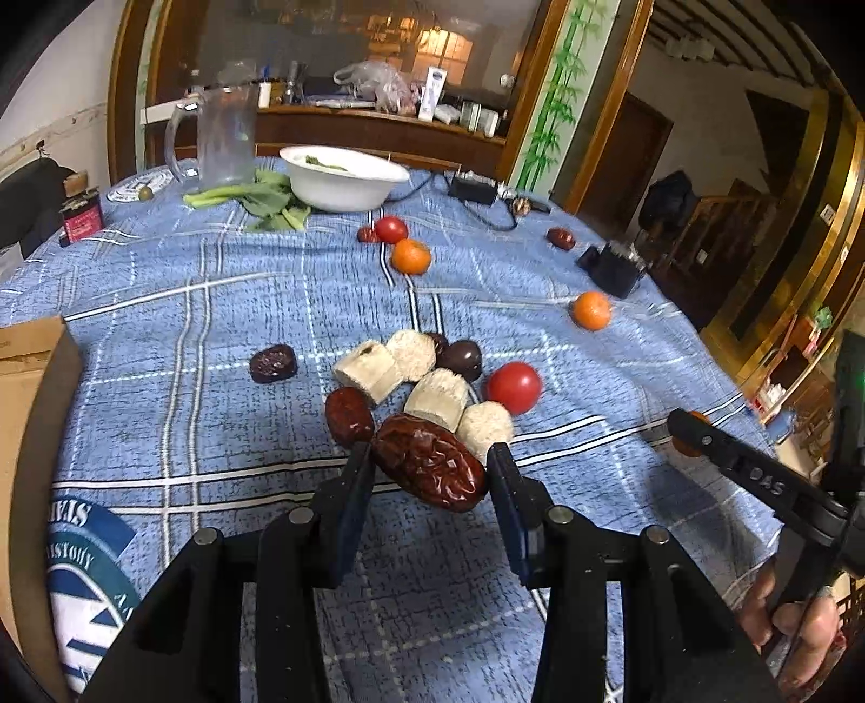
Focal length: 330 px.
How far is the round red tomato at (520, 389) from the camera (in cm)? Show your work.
Real size ≈ 3.0 cm
Edge pixels: (491, 373), (539, 400)
Size in pixels = √((539 - 491)² + (400 - 373)²) = 55 px
Distance = focal length × real size / size in pixels = 330 × 3.0 / 55 = 18.0 cm
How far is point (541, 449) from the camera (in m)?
0.174
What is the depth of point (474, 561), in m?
0.124
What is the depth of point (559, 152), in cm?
88.3
